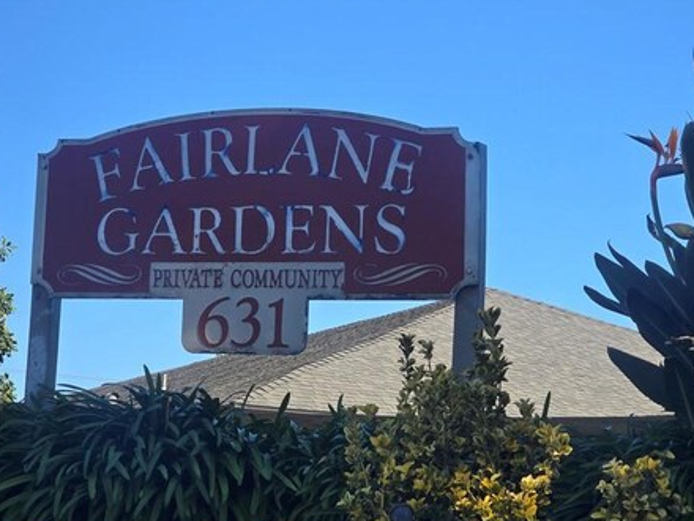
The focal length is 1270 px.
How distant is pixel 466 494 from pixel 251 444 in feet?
5.00

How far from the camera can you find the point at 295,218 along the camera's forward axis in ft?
29.2

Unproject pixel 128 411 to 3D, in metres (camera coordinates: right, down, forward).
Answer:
(-1.31, 0.90, 7.67)

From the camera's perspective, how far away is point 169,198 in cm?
915

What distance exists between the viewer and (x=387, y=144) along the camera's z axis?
895 cm

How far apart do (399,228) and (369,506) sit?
250 cm

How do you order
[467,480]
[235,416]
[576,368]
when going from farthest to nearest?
[576,368] > [235,416] > [467,480]

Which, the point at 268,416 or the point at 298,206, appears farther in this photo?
the point at 268,416

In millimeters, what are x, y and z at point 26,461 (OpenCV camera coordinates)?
(-1884, 1180, 7509)

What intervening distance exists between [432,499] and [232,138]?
3.47m

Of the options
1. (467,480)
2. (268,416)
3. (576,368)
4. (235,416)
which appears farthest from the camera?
(576,368)

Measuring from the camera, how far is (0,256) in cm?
1739

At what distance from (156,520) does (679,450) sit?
2.98m

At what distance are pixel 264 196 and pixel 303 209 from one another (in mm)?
305

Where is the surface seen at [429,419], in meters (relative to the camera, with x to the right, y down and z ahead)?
(0.45, 0.86, 6.94)

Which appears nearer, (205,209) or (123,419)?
(123,419)

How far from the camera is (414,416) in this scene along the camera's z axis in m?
6.96

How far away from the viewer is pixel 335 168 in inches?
353

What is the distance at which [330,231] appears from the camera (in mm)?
8851

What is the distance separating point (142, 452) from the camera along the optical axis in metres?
7.31

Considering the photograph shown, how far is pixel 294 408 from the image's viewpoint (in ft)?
43.9

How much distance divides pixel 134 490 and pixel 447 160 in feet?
10.4

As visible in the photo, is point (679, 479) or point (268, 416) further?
point (268, 416)
